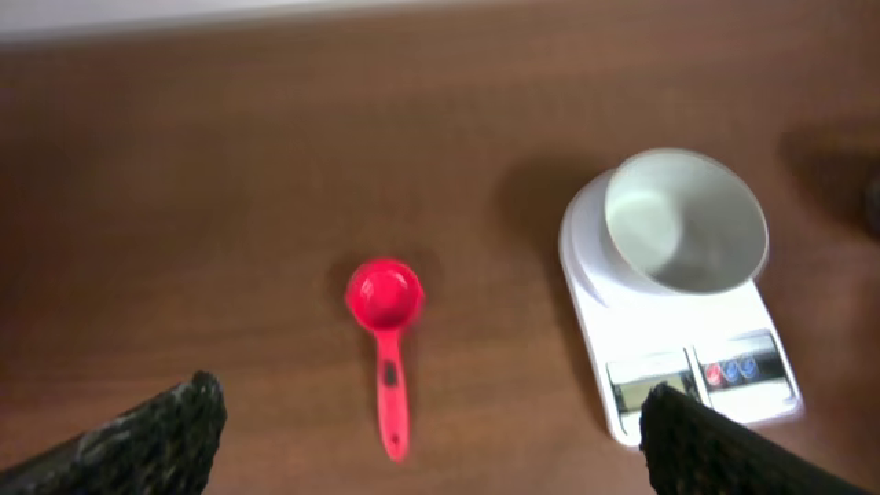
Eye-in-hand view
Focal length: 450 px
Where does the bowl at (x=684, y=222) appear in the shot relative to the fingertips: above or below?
Above
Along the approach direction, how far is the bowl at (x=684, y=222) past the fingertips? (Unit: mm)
~285 mm
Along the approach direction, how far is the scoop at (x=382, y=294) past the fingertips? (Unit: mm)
~256 mm
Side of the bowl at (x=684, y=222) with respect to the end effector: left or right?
Right
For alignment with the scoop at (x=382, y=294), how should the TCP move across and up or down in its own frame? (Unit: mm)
Left 50 mm and down 133 mm
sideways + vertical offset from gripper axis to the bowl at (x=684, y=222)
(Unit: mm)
Right 210 mm and down 76 mm
